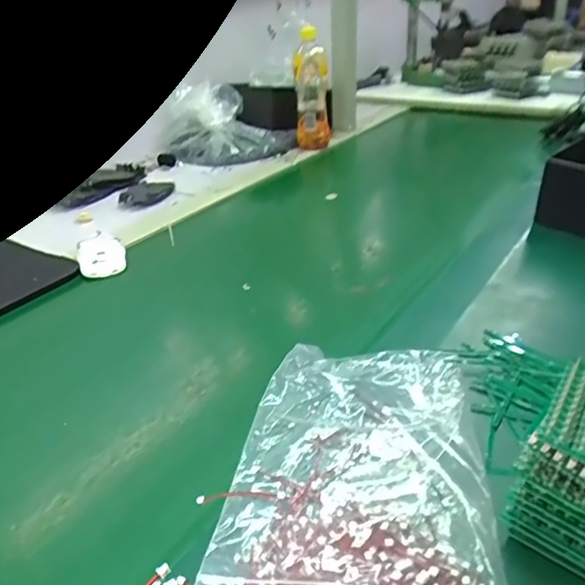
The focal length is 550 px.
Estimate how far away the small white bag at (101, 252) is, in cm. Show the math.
Edges: (76, 255), (125, 255)
Real size ≈ 6.4 cm
Size in the image = 125 - 76 = 49 px
Depth = focal length × real size / size in the image = 550 × 6.4 / 49 = 71.8 cm
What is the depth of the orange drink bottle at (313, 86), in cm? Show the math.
Edges: (309, 24), (313, 149)
Real size ≈ 24.3 cm
Size in the image = √((313 - 309)² + (149 - 24)²) = 125 px
Depth = focal length × real size / size in the image = 550 × 24.3 / 125 = 106.9 cm
